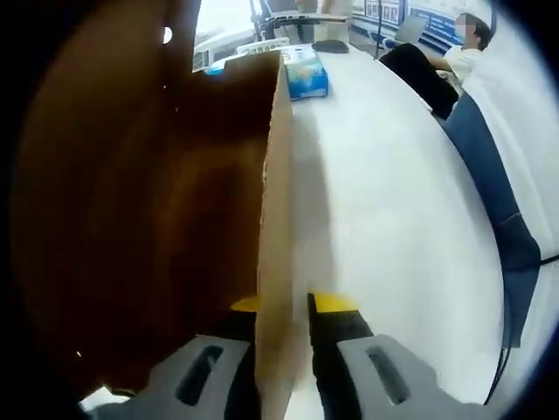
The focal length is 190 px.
Input: How much more distant than pixel (412, 268) is pixel (234, 198) in centimetres? Roughly is fine.
Output: 5 cm
Input: From the camera, how far is the blue-and-white packet at (307, 72) in centimetres? Roughly is fine.
Output: 19 cm
Input: camera to pixel (248, 277) distance pls
[centimetres] Roughly is fine.
Output: 14 cm
Input: Which is farther out, pixel (309, 170) or pixel (380, 94)?
Output: pixel (380, 94)
Input: Compute the depth difference, pixel (169, 154) minus pixel (383, 223). [centimetres] Roughly is fine.
Output: 3 cm
